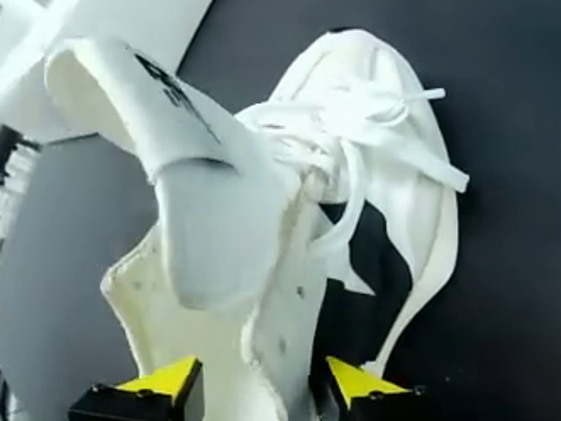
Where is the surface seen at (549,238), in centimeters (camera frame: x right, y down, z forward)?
(13.6, 1.2, 14.3)

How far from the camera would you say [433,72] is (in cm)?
21.0

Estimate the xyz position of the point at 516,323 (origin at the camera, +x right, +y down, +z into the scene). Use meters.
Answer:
(0.114, 0.052, 0.139)

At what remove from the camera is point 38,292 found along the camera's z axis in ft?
1.28

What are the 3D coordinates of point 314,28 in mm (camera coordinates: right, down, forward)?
(31, -158, 283)

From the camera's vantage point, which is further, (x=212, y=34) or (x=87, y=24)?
(x=212, y=34)

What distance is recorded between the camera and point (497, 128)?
17.6cm

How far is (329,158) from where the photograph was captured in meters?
0.13

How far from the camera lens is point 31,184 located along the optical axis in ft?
1.76

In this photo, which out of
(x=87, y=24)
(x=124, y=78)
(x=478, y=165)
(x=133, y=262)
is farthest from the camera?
(x=87, y=24)

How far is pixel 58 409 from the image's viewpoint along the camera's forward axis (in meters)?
0.29

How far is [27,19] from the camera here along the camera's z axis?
10.020 ft

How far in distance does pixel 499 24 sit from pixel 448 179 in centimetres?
14.9

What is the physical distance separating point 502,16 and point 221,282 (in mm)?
263

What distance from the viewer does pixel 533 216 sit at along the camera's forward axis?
5.95 inches

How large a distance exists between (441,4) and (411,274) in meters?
0.21

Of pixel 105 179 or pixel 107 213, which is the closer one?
pixel 107 213

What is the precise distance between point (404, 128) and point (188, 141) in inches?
4.36

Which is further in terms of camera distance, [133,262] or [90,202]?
[90,202]

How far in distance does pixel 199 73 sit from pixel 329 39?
0.20m

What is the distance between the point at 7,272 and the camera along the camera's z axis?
0.49m

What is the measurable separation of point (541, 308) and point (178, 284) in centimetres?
16.4

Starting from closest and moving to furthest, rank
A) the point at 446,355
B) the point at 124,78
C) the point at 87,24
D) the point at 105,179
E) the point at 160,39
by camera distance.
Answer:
the point at 124,78
the point at 446,355
the point at 87,24
the point at 160,39
the point at 105,179
